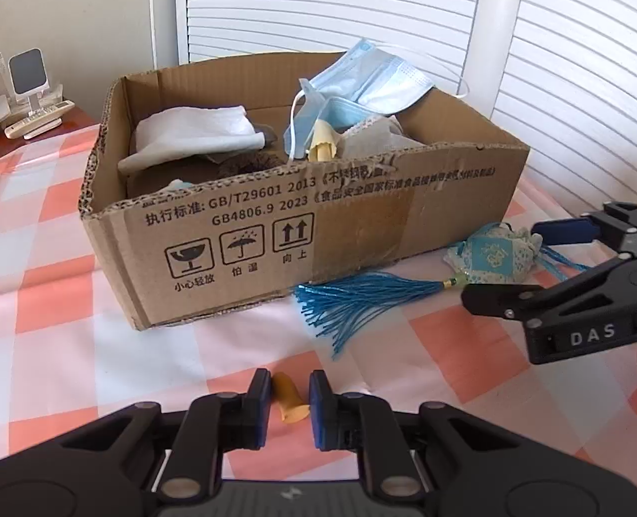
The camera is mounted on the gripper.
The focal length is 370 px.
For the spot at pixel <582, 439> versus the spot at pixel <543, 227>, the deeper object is the spot at pixel <543, 227>.
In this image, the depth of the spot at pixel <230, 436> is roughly 92 mm.
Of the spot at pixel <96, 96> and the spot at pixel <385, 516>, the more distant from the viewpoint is the spot at pixel <96, 96>.
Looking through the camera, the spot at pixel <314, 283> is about 205 mm away.
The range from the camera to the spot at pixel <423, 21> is 435 mm.
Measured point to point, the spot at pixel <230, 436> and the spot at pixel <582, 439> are 184 mm apart.
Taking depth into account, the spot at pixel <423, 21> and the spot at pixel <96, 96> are 780 mm apart.
